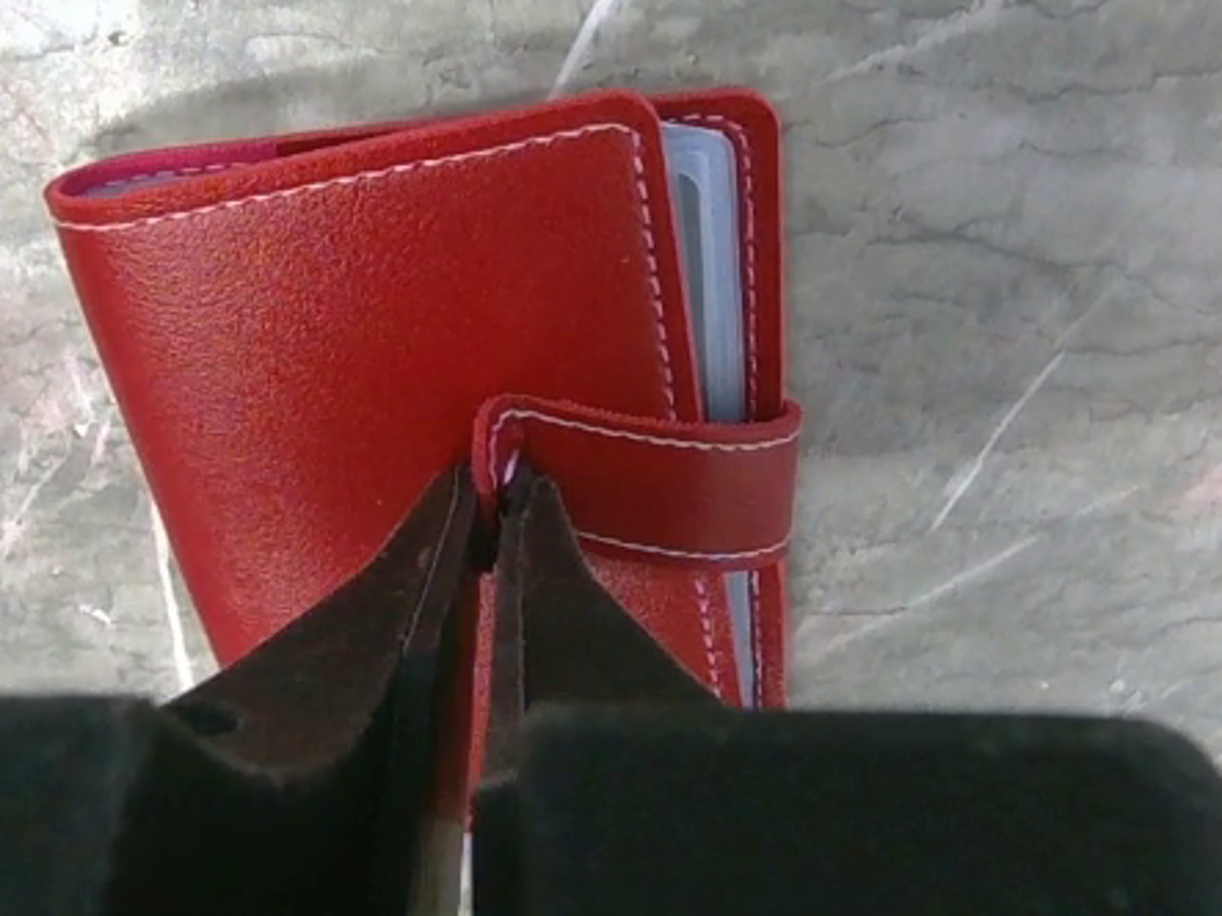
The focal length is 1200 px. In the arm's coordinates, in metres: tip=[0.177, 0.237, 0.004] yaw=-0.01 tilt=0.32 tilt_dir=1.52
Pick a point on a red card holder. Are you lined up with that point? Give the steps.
Red card holder: pixel (379, 296)
Going straight down, the gripper lands at: (491, 428)
Offset right in the picture ≈ -0.012 m
Offset up in the picture ≈ 0.028 m
Picture right, in the arm's axes = (cos(yaw), sin(yaw)) = (cos(-0.01), sin(-0.01)) = (1.000, -0.010)
Picture up, in the arm's axes = (-sin(yaw), cos(yaw)) = (0.010, 1.000)
Move = offset right × picture right + offset up × picture up = -0.012 × (1.000, -0.010) + 0.028 × (0.010, 1.000) = (-0.012, 0.028) m
New position = tip + move = (0.177, 0.237) + (-0.012, 0.028) = (0.165, 0.265) m
Length of the move = √((-0.012)² + 0.028²) = 0.030 m
Lined up (within 0.02 m)? 0.030 ≥ 0.02, so no
